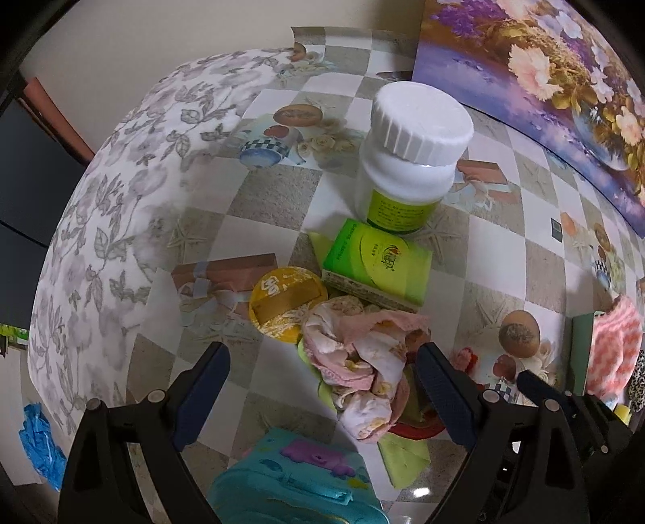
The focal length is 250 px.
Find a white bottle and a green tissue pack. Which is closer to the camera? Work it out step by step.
White bottle: pixel (413, 146), depth ≈ 8.9 cm
Green tissue pack: pixel (381, 268), depth ≈ 14.1 cm
Compare the depths: 8.9 < 14.1
Answer: white bottle
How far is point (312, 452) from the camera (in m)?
0.118
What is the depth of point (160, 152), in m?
0.227
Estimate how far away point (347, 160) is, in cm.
20.1
